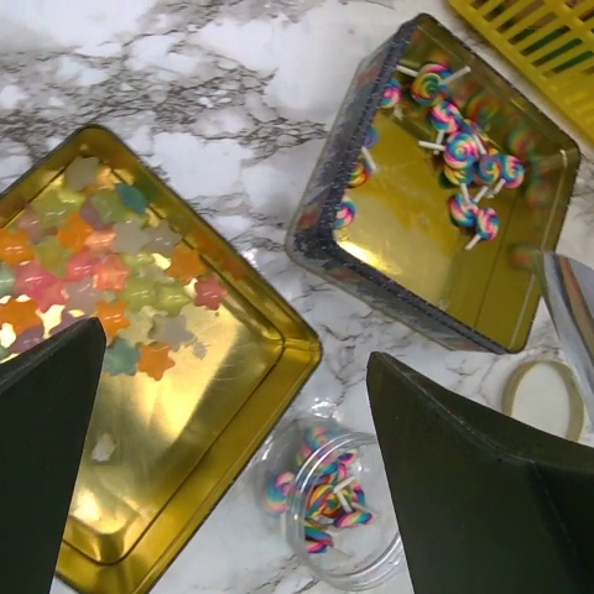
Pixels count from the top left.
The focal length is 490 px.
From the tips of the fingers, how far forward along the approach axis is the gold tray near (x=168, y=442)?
3.8 centimetres.
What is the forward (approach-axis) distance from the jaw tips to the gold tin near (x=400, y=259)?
16.7 centimetres.
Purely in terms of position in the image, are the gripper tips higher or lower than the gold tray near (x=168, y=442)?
Higher.
